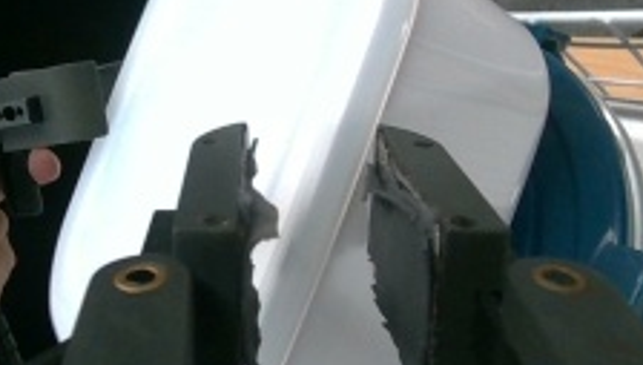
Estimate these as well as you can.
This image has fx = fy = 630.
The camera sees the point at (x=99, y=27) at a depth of 1.153 metres.
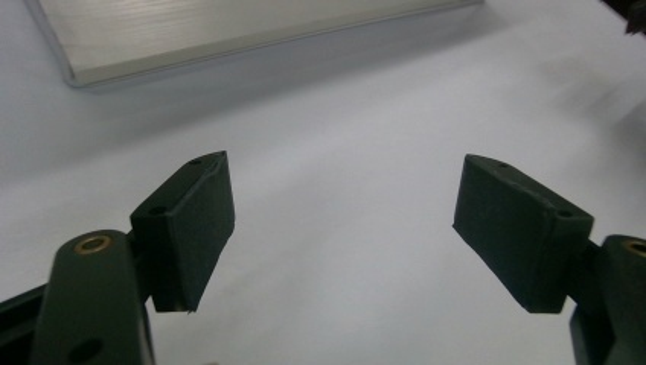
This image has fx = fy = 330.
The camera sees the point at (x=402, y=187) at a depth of 0.211 metres.
